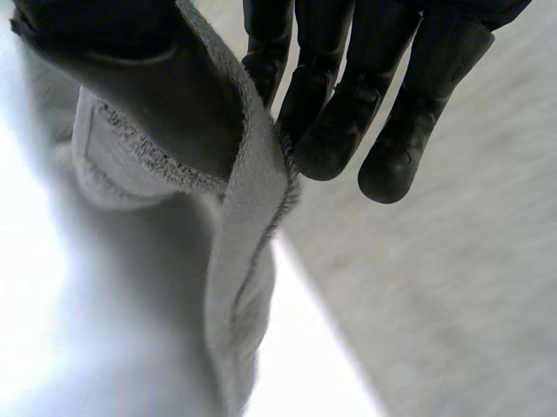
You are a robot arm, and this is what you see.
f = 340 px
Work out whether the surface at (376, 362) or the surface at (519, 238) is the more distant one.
the surface at (376, 362)

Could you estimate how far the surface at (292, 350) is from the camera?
approximately 0.501 meters

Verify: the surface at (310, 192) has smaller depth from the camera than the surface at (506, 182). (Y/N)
N

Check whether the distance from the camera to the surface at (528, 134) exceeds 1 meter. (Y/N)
N

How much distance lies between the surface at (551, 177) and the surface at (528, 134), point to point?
approximately 0.067 meters

